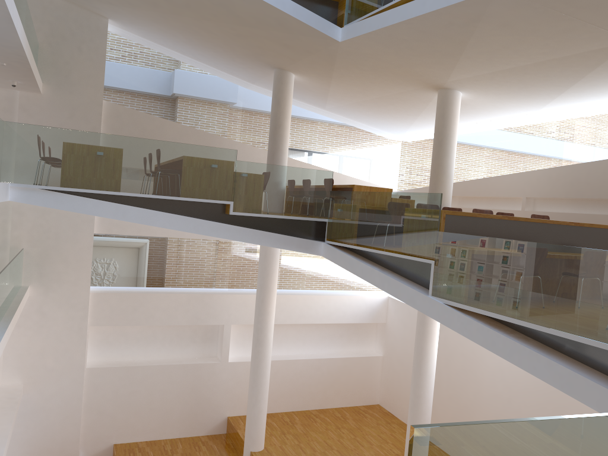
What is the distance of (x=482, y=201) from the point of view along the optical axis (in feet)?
37.8

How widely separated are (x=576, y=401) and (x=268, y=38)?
812 centimetres

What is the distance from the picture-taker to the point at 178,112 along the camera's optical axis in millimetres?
12018

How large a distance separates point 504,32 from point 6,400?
34.4 feet

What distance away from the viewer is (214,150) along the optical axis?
766cm

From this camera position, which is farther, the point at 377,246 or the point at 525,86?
the point at 525,86

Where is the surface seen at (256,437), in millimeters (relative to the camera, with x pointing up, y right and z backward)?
(-4399, -989, -11036)

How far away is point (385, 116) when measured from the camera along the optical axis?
1252 centimetres

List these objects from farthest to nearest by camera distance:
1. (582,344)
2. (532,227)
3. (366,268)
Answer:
(366,268) → (532,227) → (582,344)

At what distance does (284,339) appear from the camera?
44.7 feet

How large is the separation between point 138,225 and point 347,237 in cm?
566

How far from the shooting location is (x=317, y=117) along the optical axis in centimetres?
1338

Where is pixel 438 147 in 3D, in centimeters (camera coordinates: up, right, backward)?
(147, 247, -965)

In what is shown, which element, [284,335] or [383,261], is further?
[284,335]

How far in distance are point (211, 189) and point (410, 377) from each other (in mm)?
8029

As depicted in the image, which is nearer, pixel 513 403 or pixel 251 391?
pixel 513 403

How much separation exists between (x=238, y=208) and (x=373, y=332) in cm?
806

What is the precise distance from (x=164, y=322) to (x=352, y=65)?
274 inches

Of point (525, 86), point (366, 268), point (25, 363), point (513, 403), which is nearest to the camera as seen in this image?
point (366, 268)

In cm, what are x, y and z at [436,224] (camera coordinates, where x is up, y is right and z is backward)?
(5, 157, -622)

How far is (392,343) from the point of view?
45.8ft

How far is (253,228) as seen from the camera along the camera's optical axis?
826cm

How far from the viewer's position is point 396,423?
1321cm
